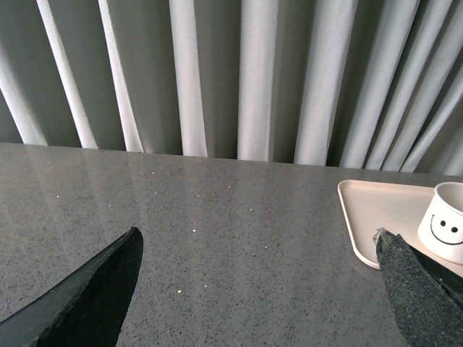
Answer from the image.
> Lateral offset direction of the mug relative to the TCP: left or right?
Right
